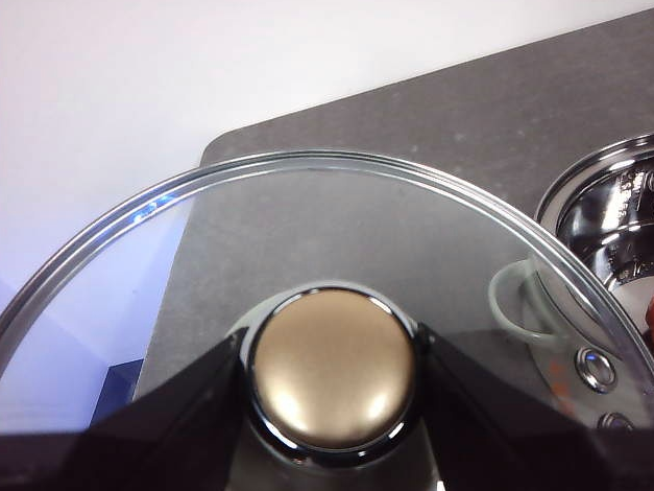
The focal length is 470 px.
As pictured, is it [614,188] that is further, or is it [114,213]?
[614,188]

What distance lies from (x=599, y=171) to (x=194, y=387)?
1.279 feet

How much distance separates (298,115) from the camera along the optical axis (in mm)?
867

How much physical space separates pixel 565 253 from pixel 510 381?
281 mm

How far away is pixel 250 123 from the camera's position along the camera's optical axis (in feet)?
2.867

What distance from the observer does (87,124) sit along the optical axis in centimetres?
85.7

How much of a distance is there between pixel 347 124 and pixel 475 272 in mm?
381

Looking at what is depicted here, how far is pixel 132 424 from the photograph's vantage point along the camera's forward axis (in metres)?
0.082

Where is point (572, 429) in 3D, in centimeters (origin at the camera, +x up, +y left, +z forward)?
(-2.7, -3.6, 6.9)

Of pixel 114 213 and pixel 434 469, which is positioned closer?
pixel 434 469

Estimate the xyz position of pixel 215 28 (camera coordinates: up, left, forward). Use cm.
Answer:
(33.9, 17.4, 74.6)

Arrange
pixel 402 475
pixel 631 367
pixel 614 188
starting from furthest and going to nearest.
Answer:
pixel 614 188 → pixel 631 367 → pixel 402 475

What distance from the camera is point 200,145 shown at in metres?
0.899

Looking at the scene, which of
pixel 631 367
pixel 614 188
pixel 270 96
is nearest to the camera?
pixel 631 367

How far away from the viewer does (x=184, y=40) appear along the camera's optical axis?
75.8cm

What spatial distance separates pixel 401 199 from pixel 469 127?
15.9cm

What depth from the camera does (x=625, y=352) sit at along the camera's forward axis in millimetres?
161

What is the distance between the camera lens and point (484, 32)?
30.06 inches

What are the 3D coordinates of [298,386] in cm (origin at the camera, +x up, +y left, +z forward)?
(-3.0, 0.6, 10.1)

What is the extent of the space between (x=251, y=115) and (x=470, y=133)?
0.394 m

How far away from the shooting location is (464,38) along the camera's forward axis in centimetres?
76.9

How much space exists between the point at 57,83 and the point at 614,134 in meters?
0.845

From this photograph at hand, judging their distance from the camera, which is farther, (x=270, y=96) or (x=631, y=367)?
(x=270, y=96)
